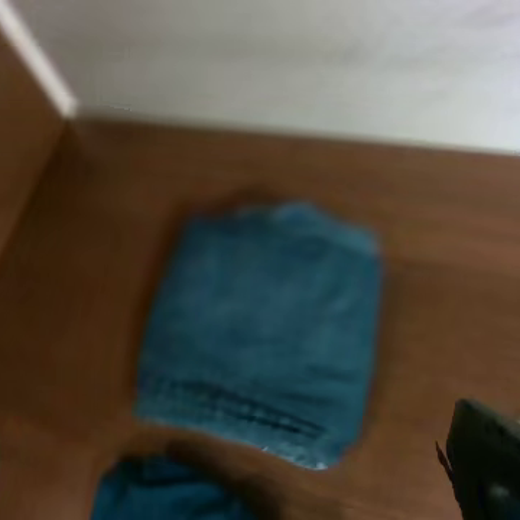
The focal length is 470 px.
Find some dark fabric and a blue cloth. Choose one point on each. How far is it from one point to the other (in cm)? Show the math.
Dark fabric: pixel (152, 488), depth ~ 41.9 cm
Blue cloth: pixel (257, 367), depth ~ 43.3 cm
Difference across the image ~ 14.3 cm
Depth difference = 43.3 - 41.9 = 1.4 cm
Total distance = sqrt(difference across the image**2 + depth difference**2) = sqrt(14.3**2 + 1.4**2) = 14.4 cm
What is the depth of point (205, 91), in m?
0.589
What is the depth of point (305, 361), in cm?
42.4
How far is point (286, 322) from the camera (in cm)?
44.0
